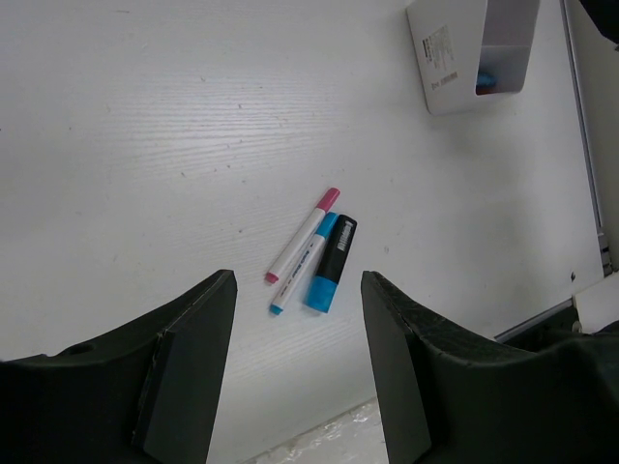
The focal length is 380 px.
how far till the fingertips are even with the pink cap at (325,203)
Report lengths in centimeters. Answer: 20.2 centimeters from the fingertips.
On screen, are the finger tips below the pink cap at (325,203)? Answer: Yes.
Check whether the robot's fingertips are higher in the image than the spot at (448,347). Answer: Yes.
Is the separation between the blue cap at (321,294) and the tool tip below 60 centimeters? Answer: yes
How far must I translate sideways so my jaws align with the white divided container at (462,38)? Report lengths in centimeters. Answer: It's 17.3 centimeters right.
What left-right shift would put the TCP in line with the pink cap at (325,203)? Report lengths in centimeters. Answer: Estimate: 2.1 centimeters right.
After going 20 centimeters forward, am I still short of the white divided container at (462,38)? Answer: yes
